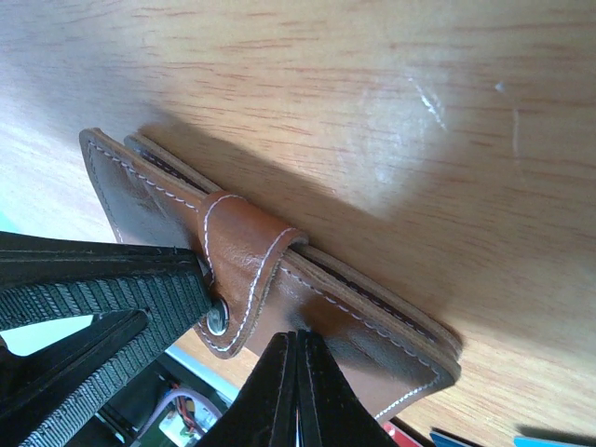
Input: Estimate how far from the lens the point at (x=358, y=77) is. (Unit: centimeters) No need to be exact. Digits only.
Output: 5
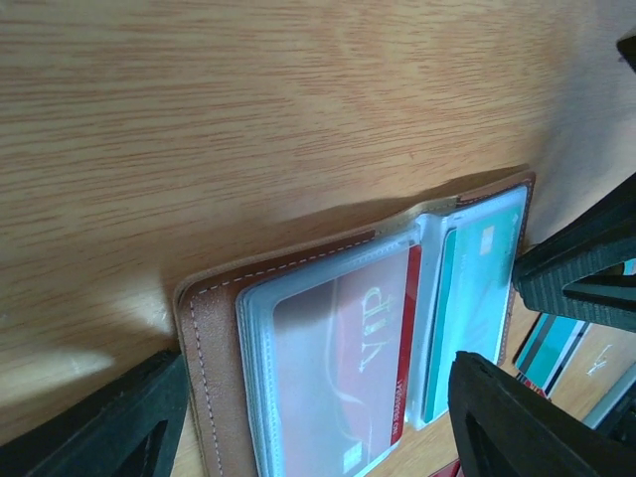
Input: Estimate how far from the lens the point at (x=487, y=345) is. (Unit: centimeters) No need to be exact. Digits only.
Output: 18
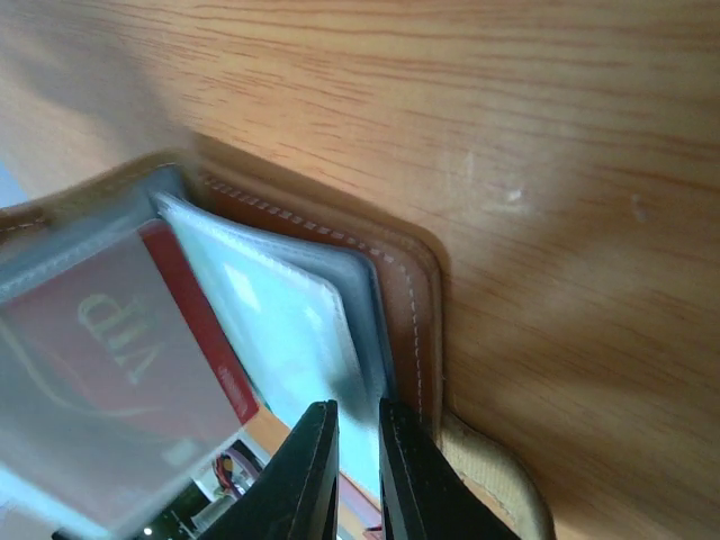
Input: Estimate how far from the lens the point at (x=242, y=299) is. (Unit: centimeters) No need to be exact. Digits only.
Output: 10
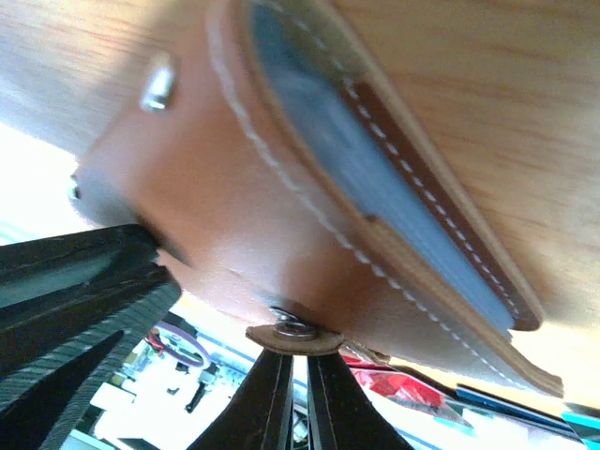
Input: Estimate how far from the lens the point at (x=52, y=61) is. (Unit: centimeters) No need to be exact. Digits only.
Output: 7
